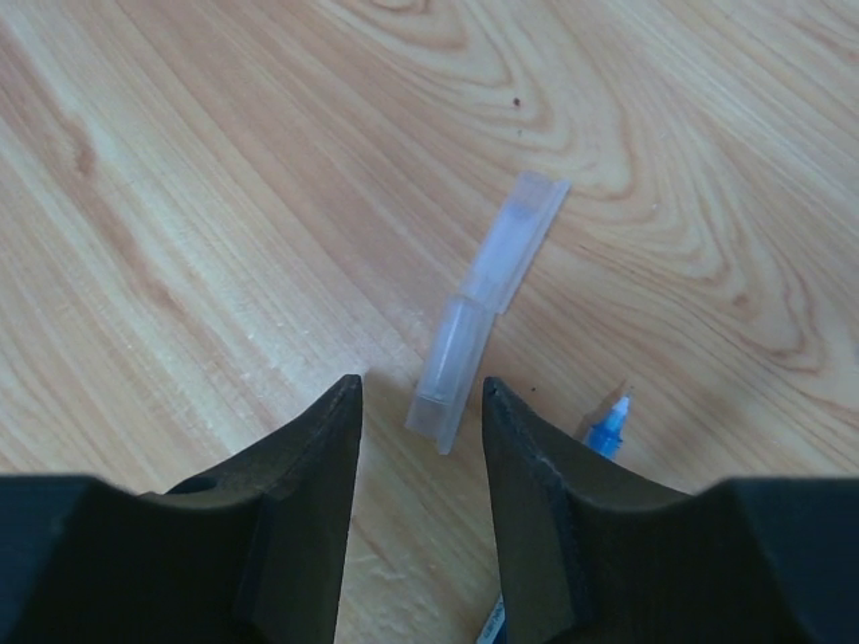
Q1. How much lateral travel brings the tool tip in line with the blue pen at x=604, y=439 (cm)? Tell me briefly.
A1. Approximately 5.5 cm to the right.

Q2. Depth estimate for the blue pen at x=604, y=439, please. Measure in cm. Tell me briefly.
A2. Close to 14.2 cm.

